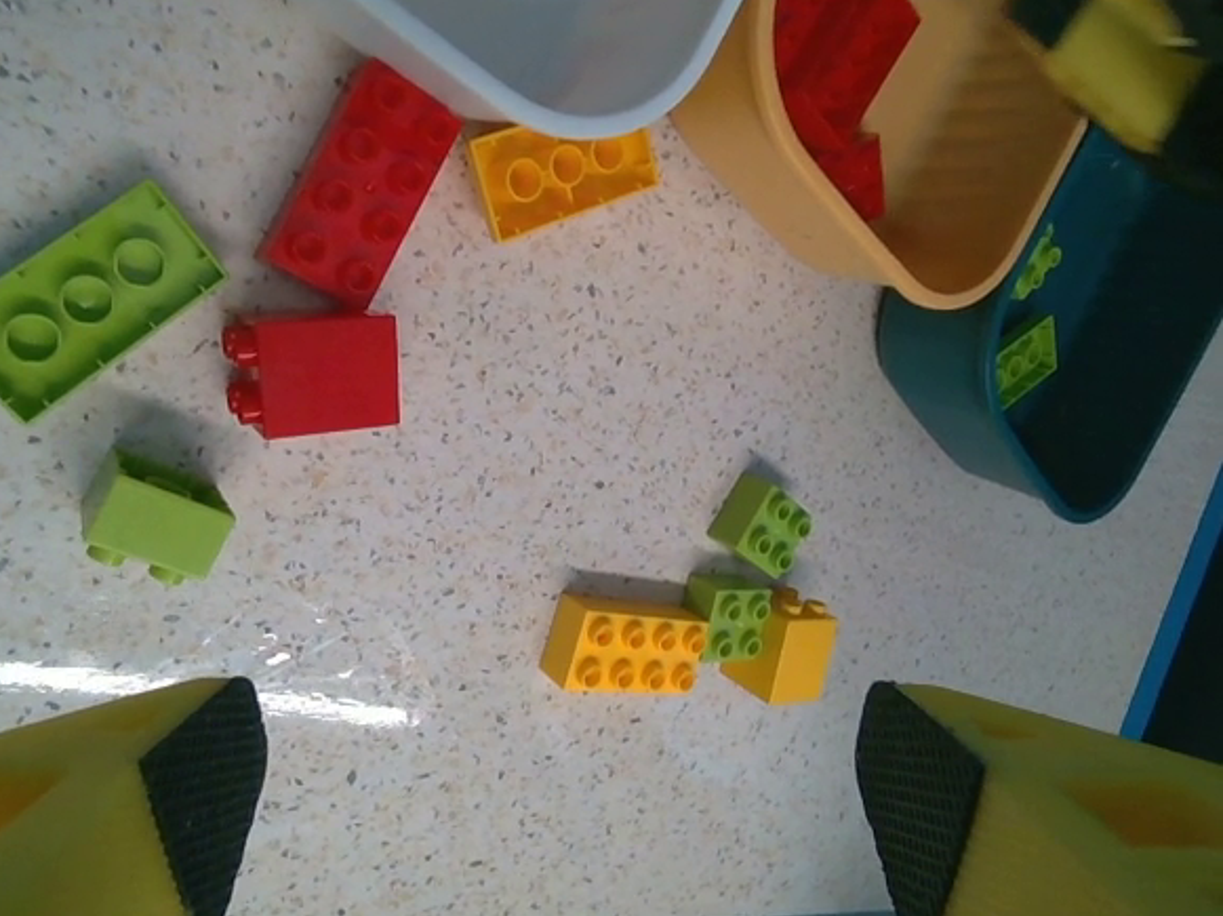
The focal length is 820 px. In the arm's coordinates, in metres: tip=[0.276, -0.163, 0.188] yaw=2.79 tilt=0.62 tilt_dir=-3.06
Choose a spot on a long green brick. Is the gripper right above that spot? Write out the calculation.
Long green brick: pixel (76, 297)
Spot straight below the gripper: (232, 423)
Gap right in the image: about -0.037 m
Gap up in the image: about 0.039 m
Image right, in the arm's axes = (cos(yaw), sin(yaw)) = (cos(2.79), sin(2.79)) = (-0.939, 0.344)
Image up, in the arm's axes = (-sin(yaw), cos(yaw)) = (-0.344, -0.939)
Move = gap right * image right + gap up * image up = -0.037 * (-0.939, 0.344) + 0.039 * (-0.344, -0.939) = (0.021, -0.049) m
Target = tip + move = (0.276, -0.163) + (0.021, -0.049) = (0.297, -0.212) m
Length of the move = sqrt(0.021^2 + (-0.049)^2) = 0.053 m
Lined up (within 0.02 m)? 0.053 >= 0.02, so no
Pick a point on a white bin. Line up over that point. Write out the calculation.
White bin: pixel (573, 26)
Spot straight below the gripper: (232, 423)
Gap right in the image: about 0.114 m
Gap up in the image: about 0.121 m
Image right, in the arm's axes = (cos(yaw), sin(yaw)) = (cos(2.79), sin(2.79)) = (-0.939, 0.344)
Image up, in the arm's axes = (-sin(yaw), cos(yaw)) = (-0.344, -0.939)
Move = gap right * image right + gap up * image up = 0.114 * (-0.939, 0.344) + 0.121 * (-0.344, -0.939) = (-0.149, -0.074) m
Target = tip + move = (0.276, -0.163) + (-0.149, -0.074) = (0.127, -0.237) m
Length of the move = sqrt((-0.149)^2 + (-0.074)^2) = 0.166 m
Lined up to begin with (within 0.02 m)? 0.166 >= 0.02, so no
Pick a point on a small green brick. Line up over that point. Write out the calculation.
Small green brick: pixel (156, 516)
Spot straight below the gripper: (232, 423)
Gap right in the image: about -0.026 m
Gap up in the image: about -0.015 m
Image right, in the arm's axes = (cos(yaw), sin(yaw)) = (cos(2.79), sin(2.79)) = (-0.939, 0.344)
Image up, in the arm's axes = (-sin(yaw), cos(yaw)) = (-0.344, -0.939)
Move = gap right * image right + gap up * image up = -0.026 * (-0.939, 0.344) + (-0.015) * (-0.344, -0.939) = (0.030, 0.005) m
Target = tip + move = (0.276, -0.163) + (0.030, 0.005) = (0.306, -0.158) m
Length of the move = sqrt(0.030^2 + 0.005^2) = 0.030 m
Lined up to begin with (within 0.02 m)? 0.030 >= 0.02, so no
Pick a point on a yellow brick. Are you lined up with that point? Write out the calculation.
Yellow brick: pixel (560, 177)
Spot straight below the gripper: (232, 423)
Gap right in the image: about 0.100 m
Gap up in the image: about 0.072 m
Image right, in the arm's axes = (cos(yaw), sin(yaw)) = (cos(2.79), sin(2.79)) = (-0.939, 0.344)
Image up, in the arm's axes = (-sin(yaw), cos(yaw)) = (-0.344, -0.939)
Move = gap right * image right + gap up * image up = 0.100 * (-0.939, 0.344) + 0.072 * (-0.344, -0.939) = (-0.119, -0.033) m
Target = tip + move = (0.276, -0.163) + (-0.119, -0.033) = (0.157, -0.196) m
Length of the move = sqrt((-0.119)^2 + (-0.033)^2) = 0.123 m
Lined up (within 0.02 m)? 0.123 >= 0.02, so no
